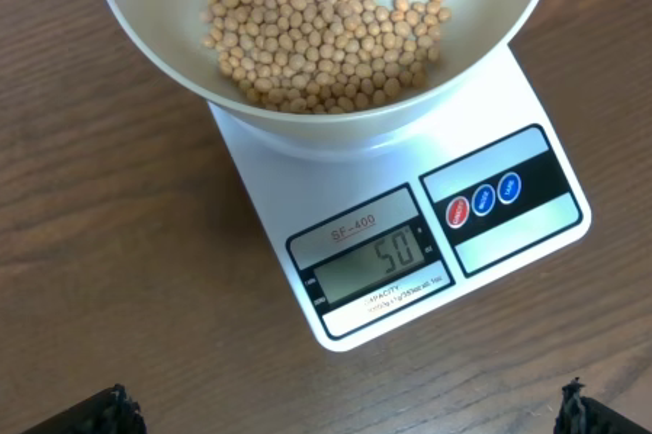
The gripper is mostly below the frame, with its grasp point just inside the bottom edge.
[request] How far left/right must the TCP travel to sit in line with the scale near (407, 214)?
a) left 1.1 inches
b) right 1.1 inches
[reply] b)
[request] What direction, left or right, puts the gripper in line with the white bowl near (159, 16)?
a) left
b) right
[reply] a)
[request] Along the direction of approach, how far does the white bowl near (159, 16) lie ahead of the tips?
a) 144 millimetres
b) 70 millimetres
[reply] a)
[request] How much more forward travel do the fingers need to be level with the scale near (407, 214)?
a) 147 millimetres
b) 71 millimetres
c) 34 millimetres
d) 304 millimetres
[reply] a)
